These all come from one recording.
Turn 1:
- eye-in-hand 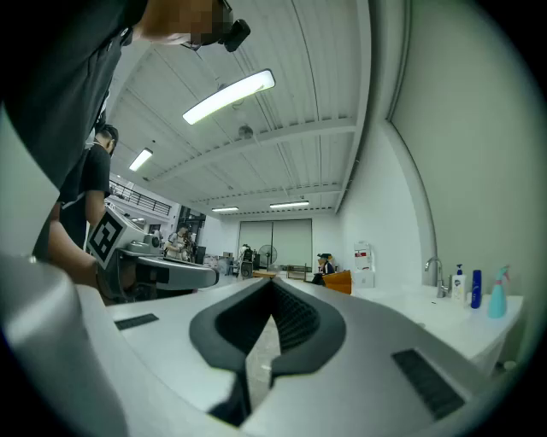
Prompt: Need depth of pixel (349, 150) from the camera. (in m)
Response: Roughly 2.00 meters.

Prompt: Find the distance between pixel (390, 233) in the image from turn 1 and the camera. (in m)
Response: It's roughly 1.16 meters from the lens.

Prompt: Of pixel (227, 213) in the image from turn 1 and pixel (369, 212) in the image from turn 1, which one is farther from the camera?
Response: Looks like pixel (227, 213) in the image from turn 1.

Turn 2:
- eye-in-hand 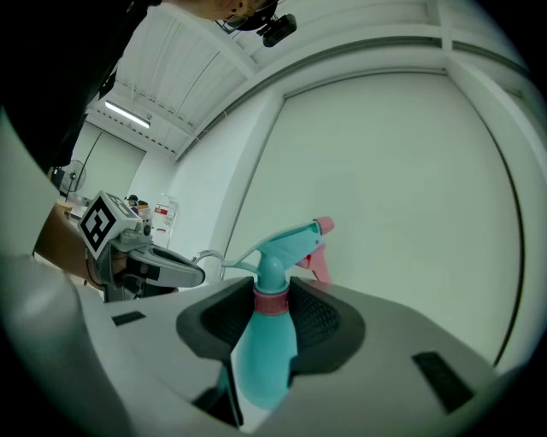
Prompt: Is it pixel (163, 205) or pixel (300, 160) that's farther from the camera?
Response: Pixel (163, 205).

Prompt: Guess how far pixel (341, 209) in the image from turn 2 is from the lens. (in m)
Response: The camera is 0.50 meters from pixel (341, 209) in the image from turn 2.

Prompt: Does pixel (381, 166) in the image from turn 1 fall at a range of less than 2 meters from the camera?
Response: yes

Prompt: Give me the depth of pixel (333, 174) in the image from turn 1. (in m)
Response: About 2.75 meters from the camera.

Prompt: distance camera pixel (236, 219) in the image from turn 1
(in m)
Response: About 5.73 meters.

